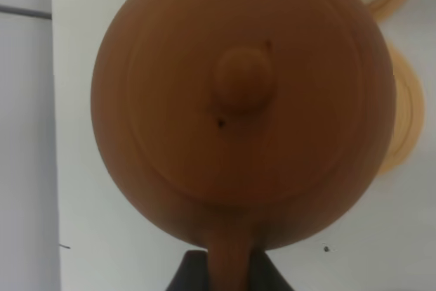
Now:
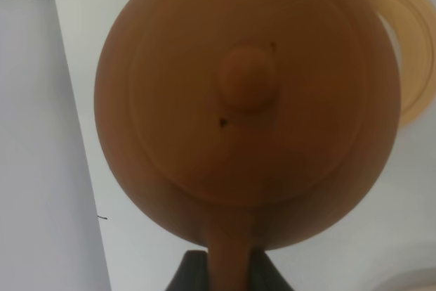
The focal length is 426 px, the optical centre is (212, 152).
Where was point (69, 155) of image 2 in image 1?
[39, 178]
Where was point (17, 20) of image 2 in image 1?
[9, 37]
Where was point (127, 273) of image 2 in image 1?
out of view
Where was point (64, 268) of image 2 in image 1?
out of view
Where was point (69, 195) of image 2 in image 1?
[31, 219]
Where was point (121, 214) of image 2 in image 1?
[86, 244]
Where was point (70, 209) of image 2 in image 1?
[30, 235]
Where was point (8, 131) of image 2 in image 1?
out of view
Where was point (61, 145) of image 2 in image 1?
[32, 167]
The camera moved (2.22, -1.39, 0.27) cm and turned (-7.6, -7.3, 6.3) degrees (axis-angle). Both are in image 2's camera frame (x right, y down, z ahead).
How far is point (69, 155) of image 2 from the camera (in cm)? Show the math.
In image 1: (39, 178)
Lens distortion: small
With the camera's turn undone = (39, 178) rotated by (7.6, 7.3, -6.3) degrees = (100, 137)
Disparity in x = 100 - 69 = 31 px
Pixels from centre = 100 - 212 = -112 px
Depth = (focal length × move right - pixels from centre × move ahead) / disparity = (426 × 2.22 - (-112) × 0.27) / 31 = (945.72 - (-30.24)) / 31 = 975.96 / 31 = 31.5 cm
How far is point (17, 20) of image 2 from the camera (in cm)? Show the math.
In image 1: (9, 37)
Lens distortion: small
With the camera's turn undone = (9, 37) rotated by (7.6, 7.3, -6.3) degrees = (51, 2)
Disparity in x = 51 - 17 = 34 px
Pixels from centre = 51 - 212 = -161 px
Depth = (focal length × move right - pixels from centre × move ahead) / disparity = (426 × 2.22 - (-161) × 0.27) / 34 = (945.72 - (-43.47)) / 34 = 989.19 / 34 = 29.1 cm
